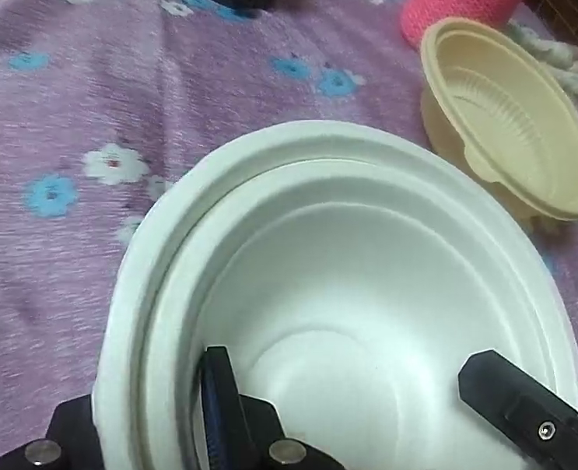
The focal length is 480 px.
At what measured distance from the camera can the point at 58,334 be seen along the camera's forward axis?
0.478 feet

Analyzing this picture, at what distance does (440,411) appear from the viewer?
0.152m

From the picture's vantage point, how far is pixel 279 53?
0.901 ft

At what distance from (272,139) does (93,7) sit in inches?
8.25

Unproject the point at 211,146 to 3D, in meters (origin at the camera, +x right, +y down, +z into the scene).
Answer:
(-0.034, -0.040, 0.215)

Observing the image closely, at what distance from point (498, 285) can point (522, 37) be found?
0.373 m

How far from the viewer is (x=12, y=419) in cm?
12.5

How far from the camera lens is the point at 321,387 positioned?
14.7cm

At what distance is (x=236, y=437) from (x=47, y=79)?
0.200 meters

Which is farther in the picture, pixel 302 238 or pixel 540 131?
pixel 540 131

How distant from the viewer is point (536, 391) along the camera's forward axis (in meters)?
0.124

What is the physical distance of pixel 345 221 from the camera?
0.461 feet

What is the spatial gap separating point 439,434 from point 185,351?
10.2cm

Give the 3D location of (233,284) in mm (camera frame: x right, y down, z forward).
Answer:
(-14, 13, 124)

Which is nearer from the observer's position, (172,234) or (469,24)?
(172,234)

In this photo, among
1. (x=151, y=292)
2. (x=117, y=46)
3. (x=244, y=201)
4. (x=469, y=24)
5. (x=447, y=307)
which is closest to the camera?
(x=151, y=292)

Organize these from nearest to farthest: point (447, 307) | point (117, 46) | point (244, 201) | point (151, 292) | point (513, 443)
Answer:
point (151, 292), point (244, 201), point (513, 443), point (447, 307), point (117, 46)

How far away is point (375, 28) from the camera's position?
0.341m

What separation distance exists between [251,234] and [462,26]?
243 millimetres

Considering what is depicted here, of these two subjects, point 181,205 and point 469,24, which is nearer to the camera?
point 181,205

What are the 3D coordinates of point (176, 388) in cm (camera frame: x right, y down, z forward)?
(-2.1, 3.0, 8.9)

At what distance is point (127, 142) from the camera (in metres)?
0.200

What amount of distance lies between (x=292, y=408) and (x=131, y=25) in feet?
0.744
